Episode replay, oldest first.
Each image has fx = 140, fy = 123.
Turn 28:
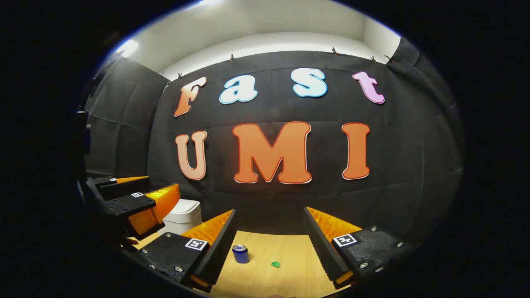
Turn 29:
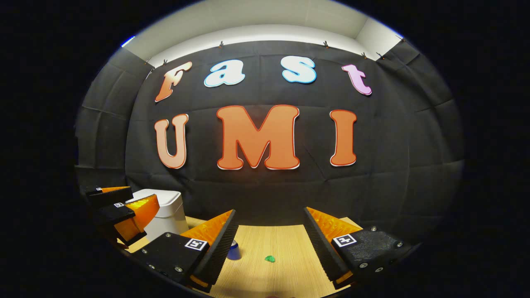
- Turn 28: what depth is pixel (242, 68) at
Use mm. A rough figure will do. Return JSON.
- {"value_mm": 687}
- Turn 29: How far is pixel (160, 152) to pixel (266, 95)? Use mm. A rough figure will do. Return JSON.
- {"value_mm": 685}
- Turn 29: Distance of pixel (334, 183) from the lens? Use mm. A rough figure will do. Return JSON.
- {"value_mm": 583}
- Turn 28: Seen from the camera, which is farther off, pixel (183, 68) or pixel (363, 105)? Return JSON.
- {"value": "pixel (183, 68)"}
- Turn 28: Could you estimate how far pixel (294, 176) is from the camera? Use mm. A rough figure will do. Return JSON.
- {"value_mm": 589}
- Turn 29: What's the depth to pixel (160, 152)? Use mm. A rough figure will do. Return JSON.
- {"value_mm": 585}
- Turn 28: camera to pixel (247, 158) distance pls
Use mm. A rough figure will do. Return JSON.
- {"value_mm": 630}
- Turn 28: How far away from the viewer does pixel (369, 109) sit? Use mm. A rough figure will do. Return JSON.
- {"value_mm": 536}
